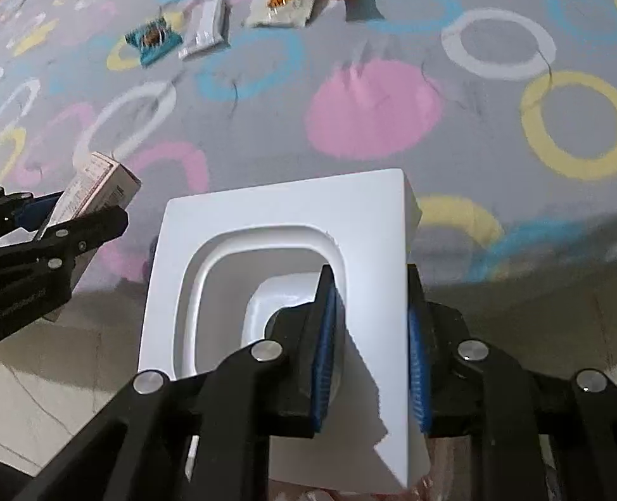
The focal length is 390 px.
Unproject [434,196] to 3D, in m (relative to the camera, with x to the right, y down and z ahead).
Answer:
(0.077, -0.032, 0.229)

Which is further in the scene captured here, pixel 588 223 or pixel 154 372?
pixel 588 223

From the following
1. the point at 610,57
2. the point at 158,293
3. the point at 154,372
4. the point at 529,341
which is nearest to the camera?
the point at 154,372

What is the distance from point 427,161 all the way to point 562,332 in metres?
0.527

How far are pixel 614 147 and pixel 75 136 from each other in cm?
47.1

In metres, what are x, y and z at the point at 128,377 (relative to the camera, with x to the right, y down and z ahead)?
(-0.368, 0.266, 0.703)

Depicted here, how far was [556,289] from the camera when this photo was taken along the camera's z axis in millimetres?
248

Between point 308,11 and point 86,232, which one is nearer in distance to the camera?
point 86,232

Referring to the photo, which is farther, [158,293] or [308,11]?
[308,11]

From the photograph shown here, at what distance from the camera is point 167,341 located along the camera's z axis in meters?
0.123

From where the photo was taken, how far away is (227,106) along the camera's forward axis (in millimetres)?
296

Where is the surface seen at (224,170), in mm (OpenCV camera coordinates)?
(-60, -55, 267)

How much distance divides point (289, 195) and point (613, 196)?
220mm

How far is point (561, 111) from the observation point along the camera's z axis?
0.229 meters

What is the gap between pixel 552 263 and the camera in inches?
8.78

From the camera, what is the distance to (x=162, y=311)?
12.9cm

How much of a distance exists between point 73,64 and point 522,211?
53.0 centimetres

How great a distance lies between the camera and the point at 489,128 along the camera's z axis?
0.777 feet

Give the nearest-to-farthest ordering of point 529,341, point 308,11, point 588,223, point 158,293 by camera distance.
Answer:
1. point 158,293
2. point 588,223
3. point 308,11
4. point 529,341

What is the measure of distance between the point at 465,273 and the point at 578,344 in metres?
0.509

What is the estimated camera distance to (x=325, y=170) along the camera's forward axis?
0.817ft

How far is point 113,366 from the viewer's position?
28.35 inches

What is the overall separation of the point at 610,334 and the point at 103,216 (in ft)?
2.458
